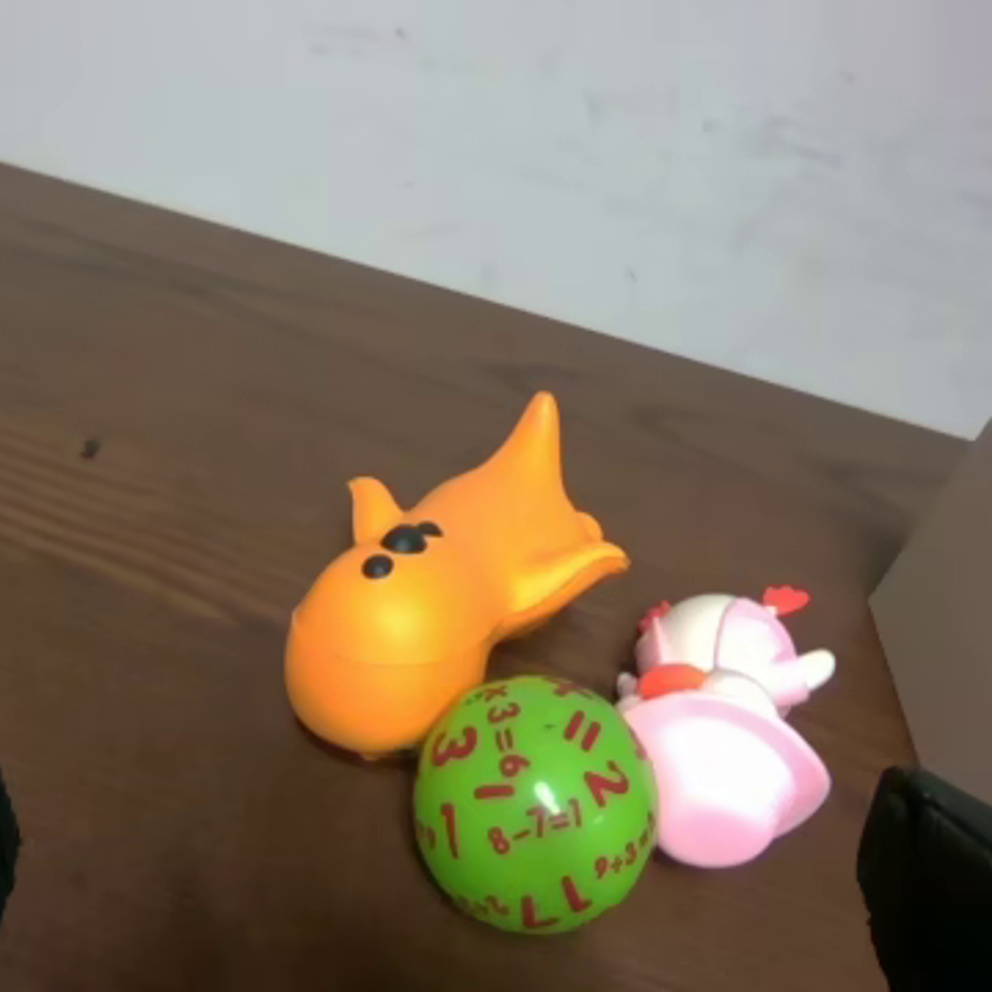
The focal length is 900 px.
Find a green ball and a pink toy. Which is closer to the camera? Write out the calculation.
Green ball: at (535, 775), depth ~ 21.5 cm
Pink toy: at (742, 781), depth ~ 24.9 cm
Comparison: 21.5 < 24.9
Closer: green ball
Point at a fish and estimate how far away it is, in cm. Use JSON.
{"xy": [461, 569], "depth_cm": 26.5}
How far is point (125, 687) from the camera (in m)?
0.29
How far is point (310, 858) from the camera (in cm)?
25.3
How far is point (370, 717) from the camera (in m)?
0.25
